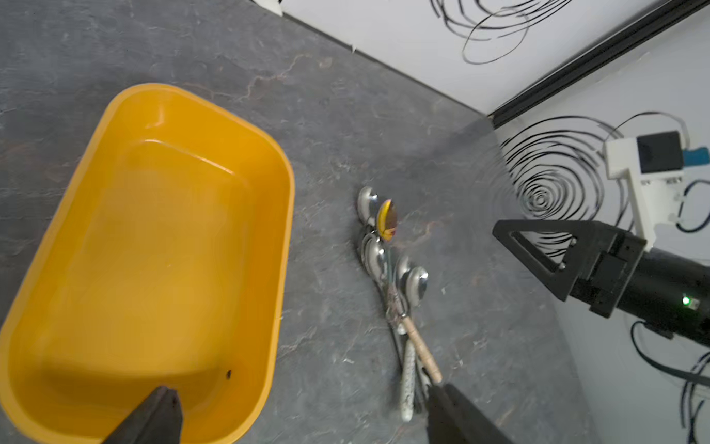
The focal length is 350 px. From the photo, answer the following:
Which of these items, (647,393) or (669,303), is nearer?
(669,303)

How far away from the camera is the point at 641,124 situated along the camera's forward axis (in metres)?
0.735

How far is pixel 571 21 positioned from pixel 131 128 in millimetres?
795

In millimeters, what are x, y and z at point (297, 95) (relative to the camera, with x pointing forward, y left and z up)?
(466, 81, 165)

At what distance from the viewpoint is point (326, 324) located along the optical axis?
0.379m

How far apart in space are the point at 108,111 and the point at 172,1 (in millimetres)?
229

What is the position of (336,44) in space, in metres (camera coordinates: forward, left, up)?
(0.569, 0.032, 0.279)

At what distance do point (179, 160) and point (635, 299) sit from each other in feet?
1.353

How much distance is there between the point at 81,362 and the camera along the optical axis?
22.7 cm

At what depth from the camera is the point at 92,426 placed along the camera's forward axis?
0.193 m

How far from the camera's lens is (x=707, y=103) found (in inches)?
26.59

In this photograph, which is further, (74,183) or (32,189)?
(32,189)

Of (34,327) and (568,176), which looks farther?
(568,176)

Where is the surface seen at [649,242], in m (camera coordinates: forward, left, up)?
(0.320, -0.234, -0.014)

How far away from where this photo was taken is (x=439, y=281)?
0.535 meters

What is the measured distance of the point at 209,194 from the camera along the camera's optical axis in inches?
12.89

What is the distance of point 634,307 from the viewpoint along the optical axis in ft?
1.070

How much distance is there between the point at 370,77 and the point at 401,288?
1.131 feet

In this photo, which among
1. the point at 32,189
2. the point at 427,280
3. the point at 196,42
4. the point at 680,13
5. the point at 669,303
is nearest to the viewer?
the point at 32,189

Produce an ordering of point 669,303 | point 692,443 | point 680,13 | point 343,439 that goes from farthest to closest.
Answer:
point 680,13
point 692,443
point 343,439
point 669,303

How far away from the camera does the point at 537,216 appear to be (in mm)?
855

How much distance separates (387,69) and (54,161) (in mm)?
544

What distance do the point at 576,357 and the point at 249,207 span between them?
0.684 metres
